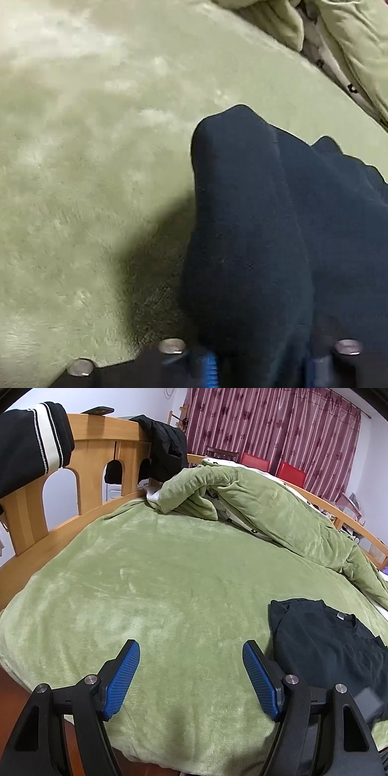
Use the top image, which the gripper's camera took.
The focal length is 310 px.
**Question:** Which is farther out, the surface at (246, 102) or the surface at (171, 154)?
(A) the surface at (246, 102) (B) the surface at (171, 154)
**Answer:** (A) the surface at (246, 102)

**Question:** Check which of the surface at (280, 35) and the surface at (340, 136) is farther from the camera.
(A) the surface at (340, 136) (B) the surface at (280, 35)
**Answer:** (B) the surface at (280, 35)

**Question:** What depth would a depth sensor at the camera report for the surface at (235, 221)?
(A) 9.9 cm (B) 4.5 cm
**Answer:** (A) 9.9 cm

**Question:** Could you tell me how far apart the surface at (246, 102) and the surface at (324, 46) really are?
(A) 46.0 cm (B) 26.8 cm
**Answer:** (A) 46.0 cm

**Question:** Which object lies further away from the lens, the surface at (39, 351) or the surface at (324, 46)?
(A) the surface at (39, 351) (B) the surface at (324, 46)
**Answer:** (B) the surface at (324, 46)

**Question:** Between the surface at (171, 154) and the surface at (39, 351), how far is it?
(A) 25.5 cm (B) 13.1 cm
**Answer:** (B) 13.1 cm

